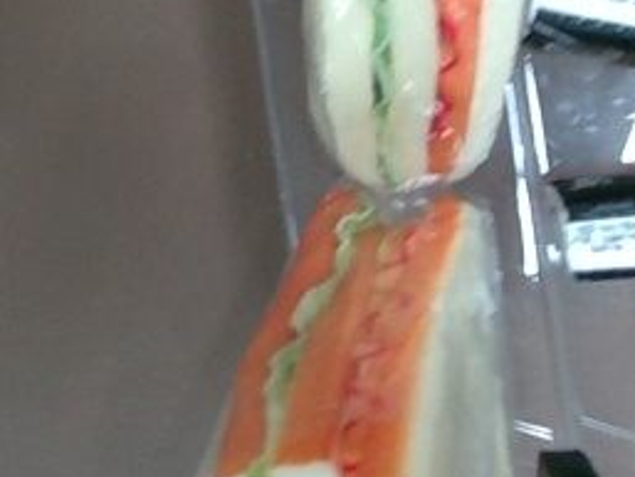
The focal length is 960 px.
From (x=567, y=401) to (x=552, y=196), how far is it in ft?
0.533

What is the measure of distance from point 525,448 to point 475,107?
238mm

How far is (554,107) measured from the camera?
16.20 inches

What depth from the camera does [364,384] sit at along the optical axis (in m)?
0.210

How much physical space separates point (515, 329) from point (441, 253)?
0.657 ft

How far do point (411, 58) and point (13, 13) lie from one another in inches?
10.85

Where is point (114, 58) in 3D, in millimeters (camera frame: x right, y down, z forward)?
(-95, -85, 443)

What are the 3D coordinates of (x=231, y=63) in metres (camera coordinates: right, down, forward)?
(-0.040, -0.082, 0.437)

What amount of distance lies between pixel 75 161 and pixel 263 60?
4.05 inches

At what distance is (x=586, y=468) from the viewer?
0.433 feet

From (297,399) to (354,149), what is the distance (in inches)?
3.06

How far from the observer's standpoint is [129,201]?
453 mm

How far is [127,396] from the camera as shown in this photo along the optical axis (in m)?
0.467

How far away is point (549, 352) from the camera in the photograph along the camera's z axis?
437mm

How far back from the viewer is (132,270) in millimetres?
457

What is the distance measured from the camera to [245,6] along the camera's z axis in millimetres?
433

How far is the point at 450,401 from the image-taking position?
0.214 m

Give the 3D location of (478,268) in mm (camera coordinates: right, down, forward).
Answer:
(43, 7, 258)
